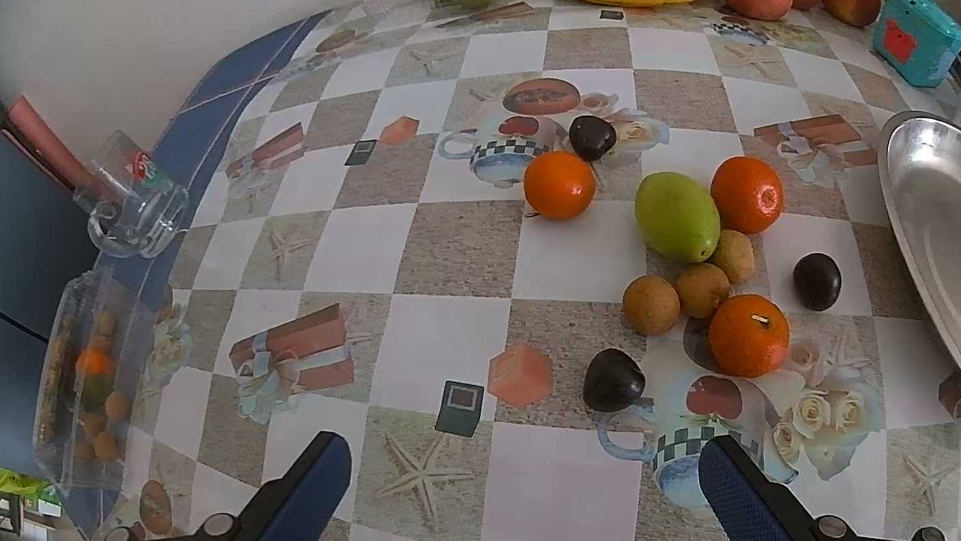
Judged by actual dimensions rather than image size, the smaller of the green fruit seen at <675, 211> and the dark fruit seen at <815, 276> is the dark fruit.
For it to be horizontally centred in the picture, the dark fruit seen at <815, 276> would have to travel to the left.
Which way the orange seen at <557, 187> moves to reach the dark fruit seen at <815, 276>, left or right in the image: right.
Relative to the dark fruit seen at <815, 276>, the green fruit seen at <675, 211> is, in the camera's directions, 7.1cm left, 2.7cm up and 1.0cm forward.
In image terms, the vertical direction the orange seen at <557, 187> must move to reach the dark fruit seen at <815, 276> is down.
